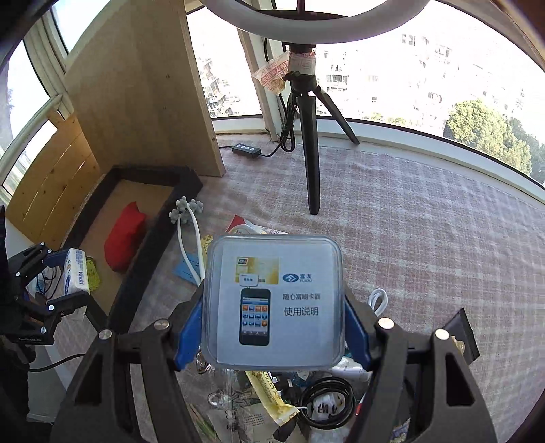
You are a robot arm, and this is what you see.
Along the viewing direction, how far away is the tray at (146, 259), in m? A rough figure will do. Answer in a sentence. It's 0.28m away.
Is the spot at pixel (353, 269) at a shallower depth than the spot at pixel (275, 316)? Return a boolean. False
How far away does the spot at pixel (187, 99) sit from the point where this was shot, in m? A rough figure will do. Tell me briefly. 0.27m from the camera.
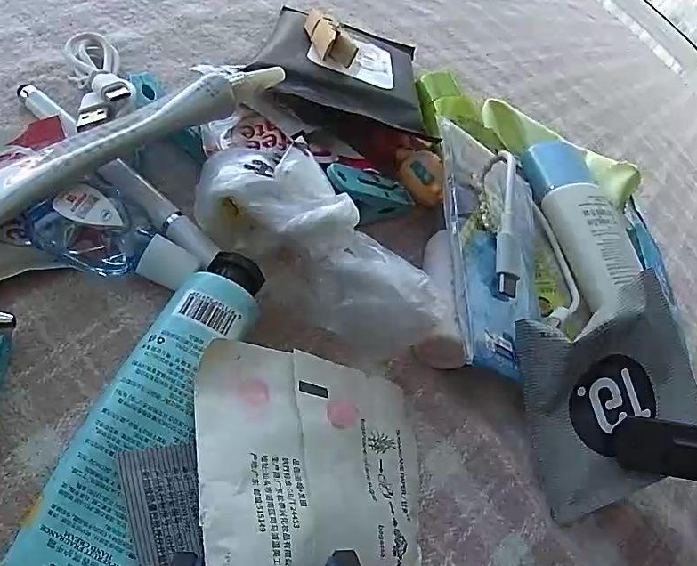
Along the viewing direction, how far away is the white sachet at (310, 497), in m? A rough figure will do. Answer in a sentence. It's 0.12m away.
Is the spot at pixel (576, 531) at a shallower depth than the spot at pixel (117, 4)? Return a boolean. True
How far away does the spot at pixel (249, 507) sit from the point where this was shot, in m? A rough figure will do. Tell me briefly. 0.11m from the camera.
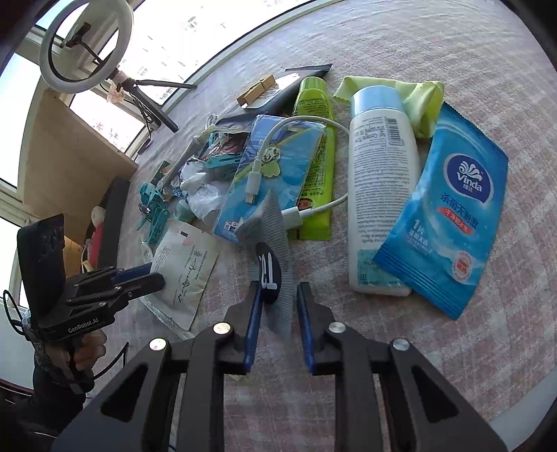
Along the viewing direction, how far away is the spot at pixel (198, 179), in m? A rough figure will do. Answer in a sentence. It's 0.19m away.
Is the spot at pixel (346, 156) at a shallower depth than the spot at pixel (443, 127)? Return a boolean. False
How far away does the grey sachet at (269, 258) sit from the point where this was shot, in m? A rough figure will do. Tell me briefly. 0.12m from the camera.
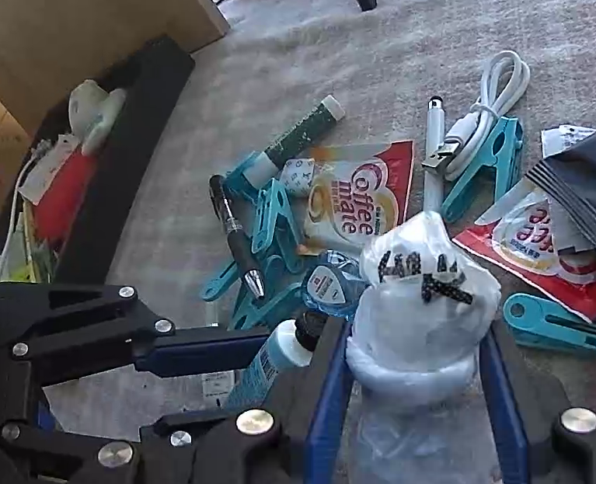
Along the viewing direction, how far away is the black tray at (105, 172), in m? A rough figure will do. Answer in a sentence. It's 0.39m away.
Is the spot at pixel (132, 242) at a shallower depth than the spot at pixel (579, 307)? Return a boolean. False
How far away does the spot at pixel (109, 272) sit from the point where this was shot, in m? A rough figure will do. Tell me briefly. 0.39m from the camera.
